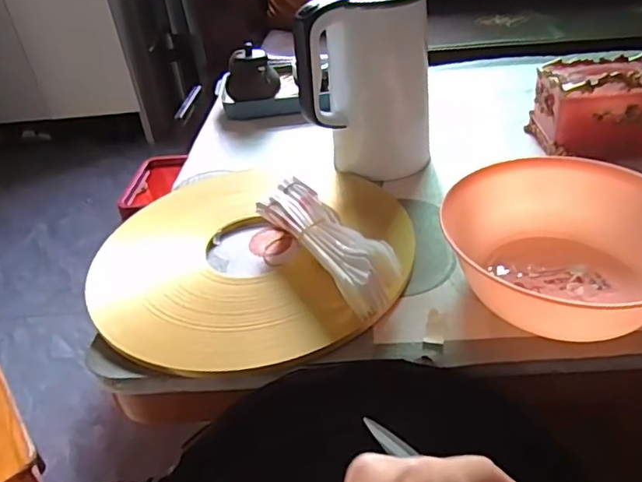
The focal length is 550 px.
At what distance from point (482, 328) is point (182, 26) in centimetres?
197.0

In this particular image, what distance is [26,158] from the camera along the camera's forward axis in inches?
88.84

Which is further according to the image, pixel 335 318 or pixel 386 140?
pixel 386 140

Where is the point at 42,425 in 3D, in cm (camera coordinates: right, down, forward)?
(-56.9, 37.5, 118.8)

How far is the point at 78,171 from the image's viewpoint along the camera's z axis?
7.126 ft

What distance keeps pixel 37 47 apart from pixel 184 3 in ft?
1.89

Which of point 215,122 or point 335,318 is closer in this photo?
point 335,318

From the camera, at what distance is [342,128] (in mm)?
754

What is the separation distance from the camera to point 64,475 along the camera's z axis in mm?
1088

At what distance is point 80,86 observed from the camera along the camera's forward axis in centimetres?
214.7

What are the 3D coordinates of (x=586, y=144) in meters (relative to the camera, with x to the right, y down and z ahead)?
(0.379, -0.138, 0.760)

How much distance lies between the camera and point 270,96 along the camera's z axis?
3.255 feet

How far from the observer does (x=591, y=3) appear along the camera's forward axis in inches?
71.80

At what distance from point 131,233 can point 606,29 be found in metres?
1.73

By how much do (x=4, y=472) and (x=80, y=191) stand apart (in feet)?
4.71

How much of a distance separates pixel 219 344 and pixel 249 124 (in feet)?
1.77

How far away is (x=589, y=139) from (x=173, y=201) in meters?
0.60

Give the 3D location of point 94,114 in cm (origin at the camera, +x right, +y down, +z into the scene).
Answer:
(-90.1, -50.8, 220.1)

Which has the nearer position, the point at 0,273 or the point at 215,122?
the point at 215,122

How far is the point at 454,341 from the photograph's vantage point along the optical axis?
0.54 m

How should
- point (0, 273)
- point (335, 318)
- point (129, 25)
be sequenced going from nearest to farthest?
point (335, 318)
point (0, 273)
point (129, 25)

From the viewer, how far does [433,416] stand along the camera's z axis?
0.47 meters

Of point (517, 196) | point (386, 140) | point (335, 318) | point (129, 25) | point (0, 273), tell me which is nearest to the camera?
point (335, 318)
